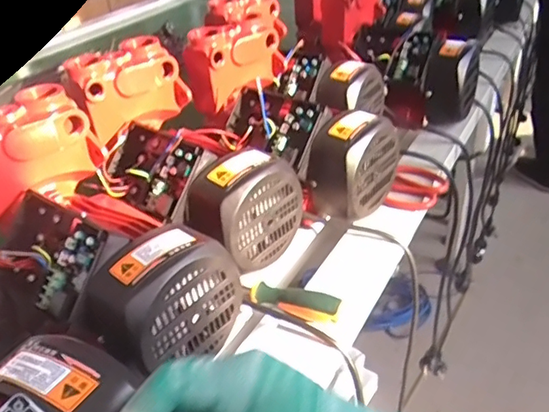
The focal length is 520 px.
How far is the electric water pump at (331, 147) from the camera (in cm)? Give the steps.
Endpoints: (188, 82), (399, 144)
Actual span ≈ 26.8 cm
Apparent span = √((399 − 188)² + (144 − 82)²) = 220 px
Distance = focal length × actual span / apparent span = 520 × 26.8 / 220 = 63.3 cm
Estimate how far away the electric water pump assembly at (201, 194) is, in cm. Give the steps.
Endpoints: (63, 63), (276, 260)
Actual span ≈ 31.2 cm
Apparent span = √((276 − 63)² + (260 − 63)²) = 290 px
Distance = focal length × actual span / apparent span = 520 × 31.2 / 290 = 55.9 cm
